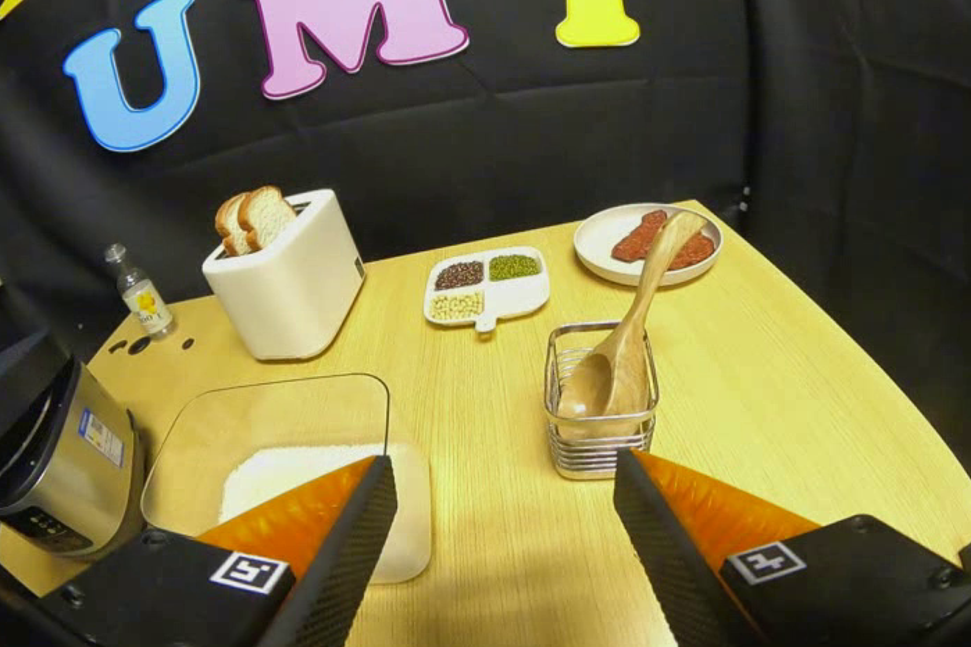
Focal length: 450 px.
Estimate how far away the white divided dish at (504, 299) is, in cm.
60.5
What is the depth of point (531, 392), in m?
0.43
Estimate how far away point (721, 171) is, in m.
0.92
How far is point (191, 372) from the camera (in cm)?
53.1
